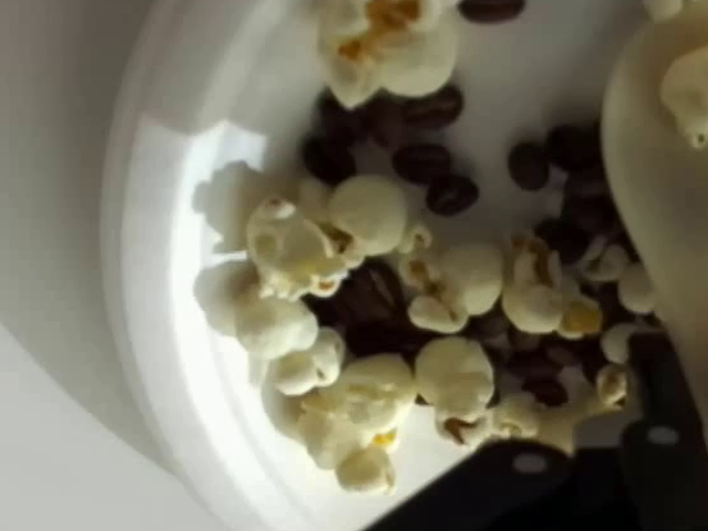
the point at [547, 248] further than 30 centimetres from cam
No

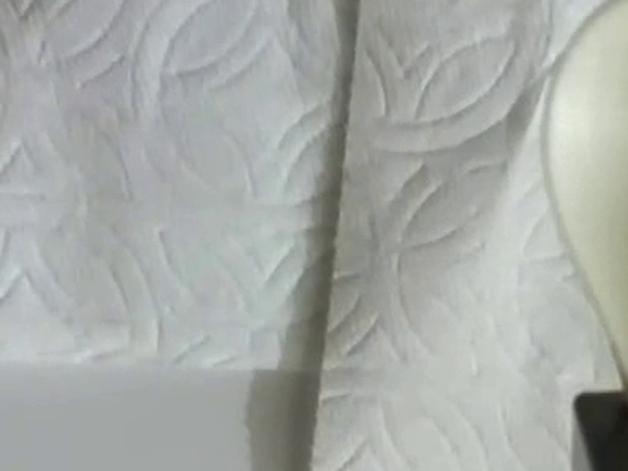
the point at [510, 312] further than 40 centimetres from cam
No

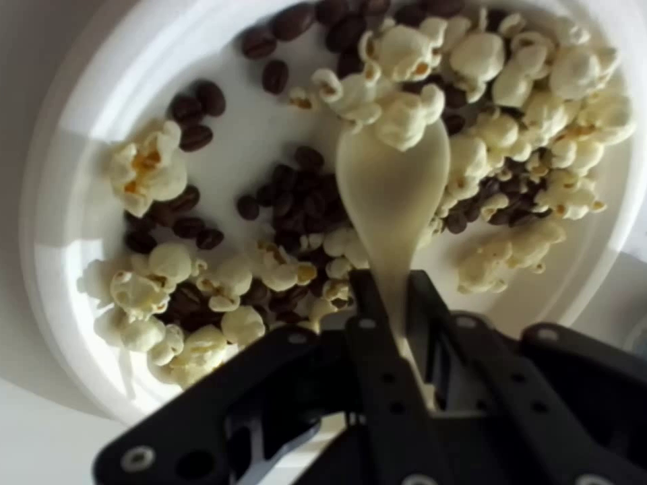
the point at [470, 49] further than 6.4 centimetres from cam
Yes

